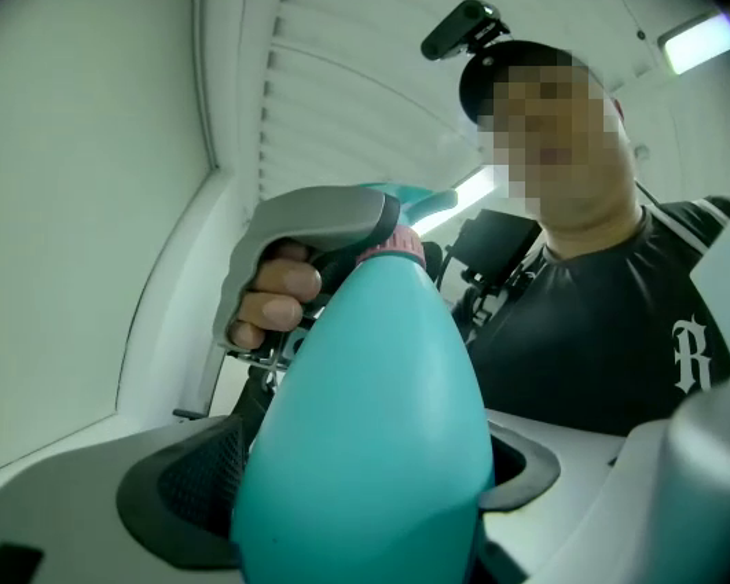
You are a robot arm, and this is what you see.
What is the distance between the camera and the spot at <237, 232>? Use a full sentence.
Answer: From the viewpoint of this photo, the spot at <237, 232> is 2.33 metres away.
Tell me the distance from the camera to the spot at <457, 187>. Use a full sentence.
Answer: The camera is separated from the spot at <457, 187> by 1.38 metres.
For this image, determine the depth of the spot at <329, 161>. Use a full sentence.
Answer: The spot at <329, 161> sits 1.84 metres from the camera.
